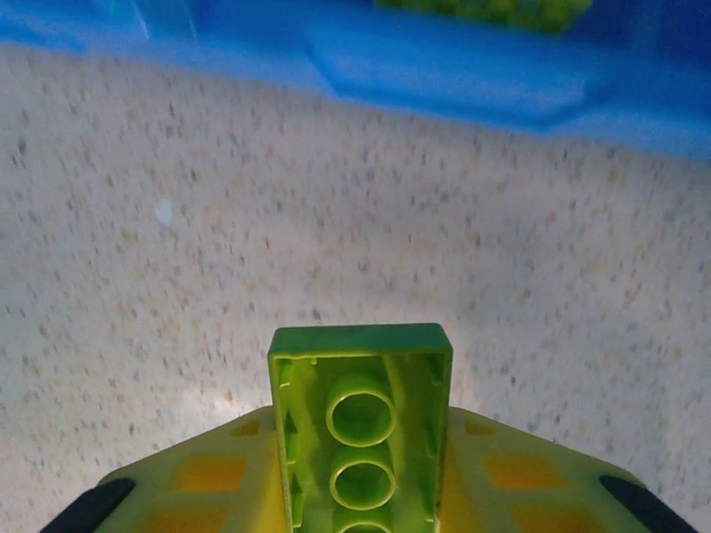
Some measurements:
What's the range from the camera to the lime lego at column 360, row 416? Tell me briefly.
Around 80 millimeters.

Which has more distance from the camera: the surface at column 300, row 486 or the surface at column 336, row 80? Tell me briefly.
The surface at column 336, row 80.

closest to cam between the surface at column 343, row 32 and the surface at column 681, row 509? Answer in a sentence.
The surface at column 343, row 32 is the nearer one.

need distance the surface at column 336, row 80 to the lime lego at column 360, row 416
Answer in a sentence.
My estimate is 91 millimeters.

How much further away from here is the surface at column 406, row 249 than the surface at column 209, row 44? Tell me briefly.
59 millimeters more distance.

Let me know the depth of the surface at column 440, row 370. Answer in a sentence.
That's 76 millimeters.

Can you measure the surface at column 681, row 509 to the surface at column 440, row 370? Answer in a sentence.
My estimate is 170 millimeters.

